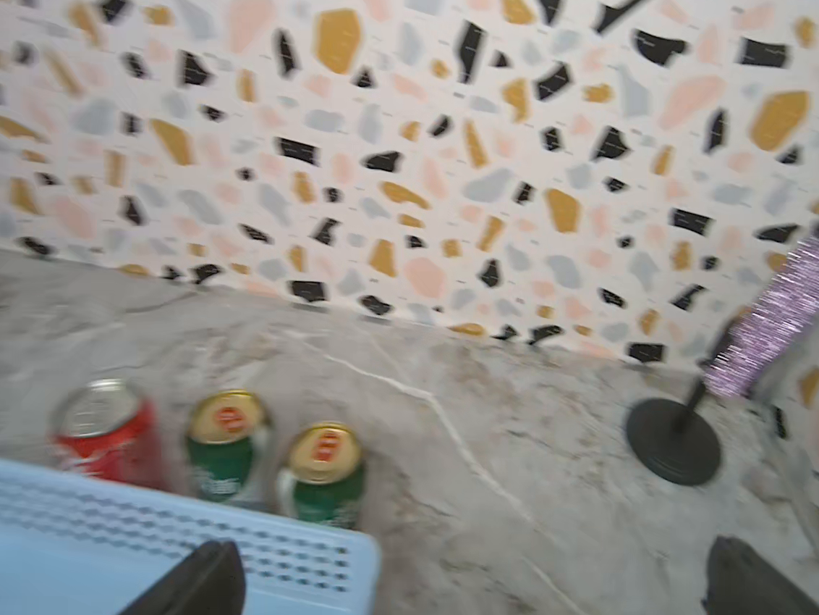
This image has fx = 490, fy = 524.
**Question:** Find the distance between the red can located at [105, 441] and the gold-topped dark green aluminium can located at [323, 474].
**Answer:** 6.3 in

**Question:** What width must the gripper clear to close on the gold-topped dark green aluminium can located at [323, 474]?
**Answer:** 2.3 in

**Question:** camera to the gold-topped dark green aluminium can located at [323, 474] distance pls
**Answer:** 13.7 in

